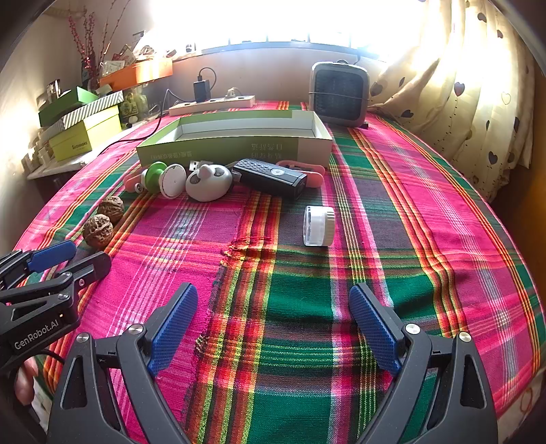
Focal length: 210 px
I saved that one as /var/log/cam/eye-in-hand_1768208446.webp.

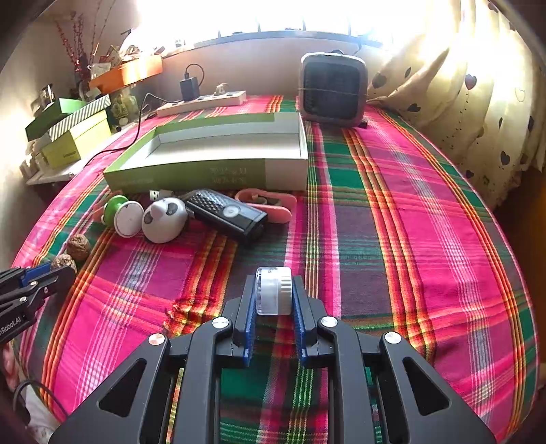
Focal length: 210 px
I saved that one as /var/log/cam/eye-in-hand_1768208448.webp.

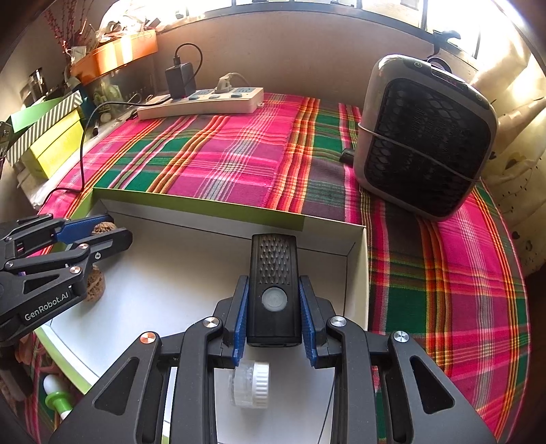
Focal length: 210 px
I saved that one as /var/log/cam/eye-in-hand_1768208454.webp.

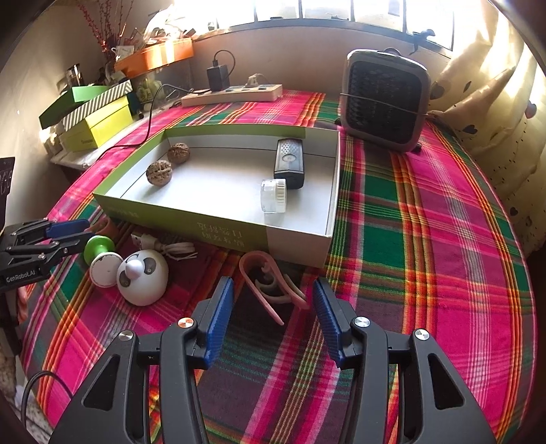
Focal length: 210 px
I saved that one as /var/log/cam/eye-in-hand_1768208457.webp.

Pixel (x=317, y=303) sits 104 mm from the camera.
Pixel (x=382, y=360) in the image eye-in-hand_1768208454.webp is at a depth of 62 mm.
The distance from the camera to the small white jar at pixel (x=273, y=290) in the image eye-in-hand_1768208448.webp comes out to 102 mm.
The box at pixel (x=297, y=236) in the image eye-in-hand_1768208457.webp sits 118 mm from the camera.
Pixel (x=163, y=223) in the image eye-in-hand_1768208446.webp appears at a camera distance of 166 mm.
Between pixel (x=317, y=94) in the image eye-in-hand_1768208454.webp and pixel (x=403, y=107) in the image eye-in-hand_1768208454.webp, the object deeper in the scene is pixel (x=317, y=94) in the image eye-in-hand_1768208454.webp.
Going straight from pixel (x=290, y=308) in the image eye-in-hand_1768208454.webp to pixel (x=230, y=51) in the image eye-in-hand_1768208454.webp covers 533 mm.
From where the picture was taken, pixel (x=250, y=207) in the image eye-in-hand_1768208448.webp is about 155 mm away.
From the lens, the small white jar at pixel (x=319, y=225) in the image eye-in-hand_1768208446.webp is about 131 mm away.
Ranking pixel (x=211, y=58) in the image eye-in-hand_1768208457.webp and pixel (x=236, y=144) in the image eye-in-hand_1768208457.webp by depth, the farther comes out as pixel (x=211, y=58) in the image eye-in-hand_1768208457.webp.
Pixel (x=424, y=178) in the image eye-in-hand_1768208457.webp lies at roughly 201 mm from the camera.
